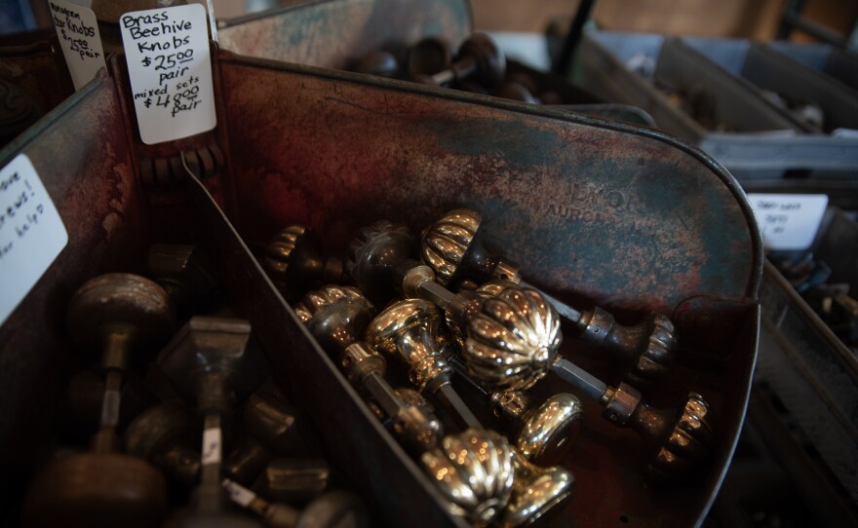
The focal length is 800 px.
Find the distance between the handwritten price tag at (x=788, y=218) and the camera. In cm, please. 65.0 cm
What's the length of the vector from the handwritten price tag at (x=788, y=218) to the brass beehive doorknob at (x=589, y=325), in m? 0.281 m
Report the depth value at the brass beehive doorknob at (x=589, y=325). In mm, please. 466 mm
